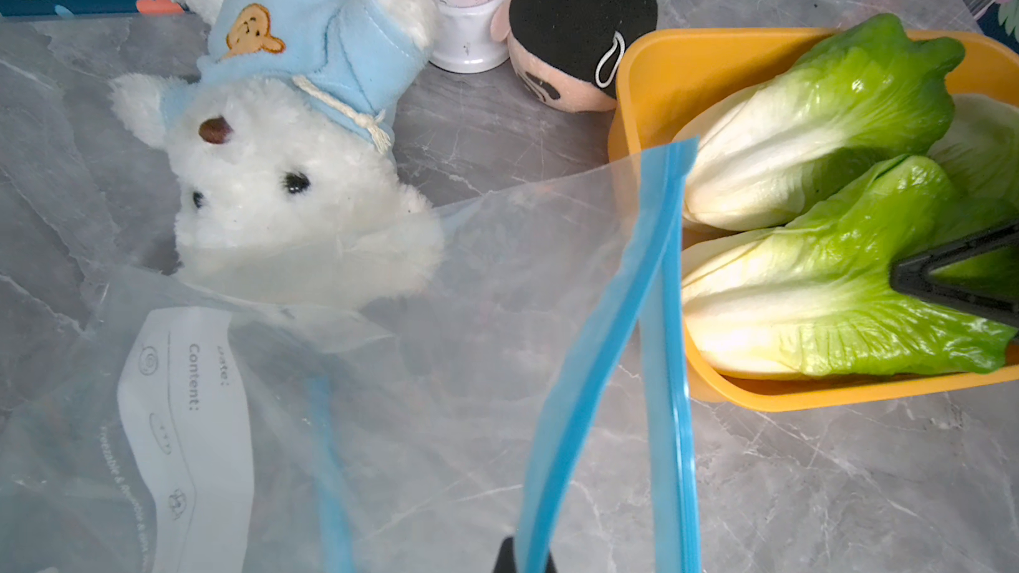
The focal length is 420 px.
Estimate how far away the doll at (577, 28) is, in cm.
29.2
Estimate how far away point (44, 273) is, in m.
0.259
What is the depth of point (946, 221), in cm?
23.9
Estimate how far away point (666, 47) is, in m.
0.290
